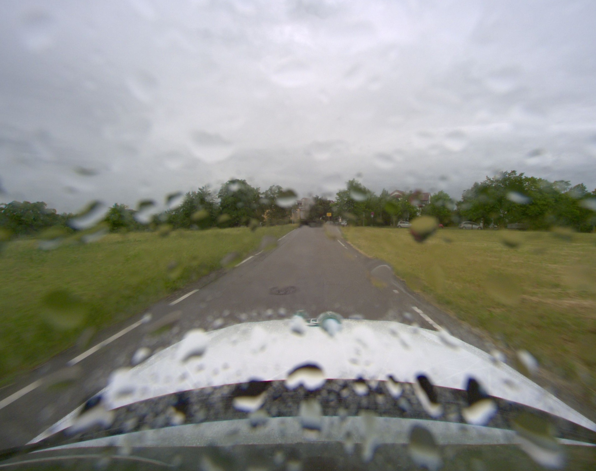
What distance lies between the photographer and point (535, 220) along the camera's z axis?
43185 mm

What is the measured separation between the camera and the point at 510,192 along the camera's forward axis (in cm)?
4307

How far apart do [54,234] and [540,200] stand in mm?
81327

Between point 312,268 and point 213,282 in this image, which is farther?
point 312,268

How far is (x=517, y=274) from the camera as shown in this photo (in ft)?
20.4

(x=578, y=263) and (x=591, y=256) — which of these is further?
(x=591, y=256)

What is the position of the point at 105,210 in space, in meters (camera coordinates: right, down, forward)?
(-41.05, -5.31, 58.80)

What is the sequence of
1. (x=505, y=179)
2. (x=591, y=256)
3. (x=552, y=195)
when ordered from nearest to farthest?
(x=591, y=256) < (x=552, y=195) < (x=505, y=179)

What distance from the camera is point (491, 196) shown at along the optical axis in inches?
1764

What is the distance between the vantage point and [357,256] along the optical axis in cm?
1113

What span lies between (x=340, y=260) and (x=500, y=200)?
4832cm

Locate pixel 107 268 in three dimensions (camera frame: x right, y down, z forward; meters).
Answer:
(-5.67, 0.96, 8.30)

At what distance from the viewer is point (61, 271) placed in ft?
22.4

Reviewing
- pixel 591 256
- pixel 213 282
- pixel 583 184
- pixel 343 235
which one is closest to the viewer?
pixel 213 282

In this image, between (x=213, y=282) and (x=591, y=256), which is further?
(x=591, y=256)

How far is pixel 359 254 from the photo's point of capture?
11786 mm

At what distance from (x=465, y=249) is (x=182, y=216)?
51236 mm

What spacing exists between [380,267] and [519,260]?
14.9ft

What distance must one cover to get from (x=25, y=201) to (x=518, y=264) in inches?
2669

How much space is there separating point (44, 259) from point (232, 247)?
6348mm

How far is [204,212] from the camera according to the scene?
5148 cm

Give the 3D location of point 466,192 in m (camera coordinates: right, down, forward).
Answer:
(40.88, -10.18, 60.74)

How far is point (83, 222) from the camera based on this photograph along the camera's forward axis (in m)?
57.0
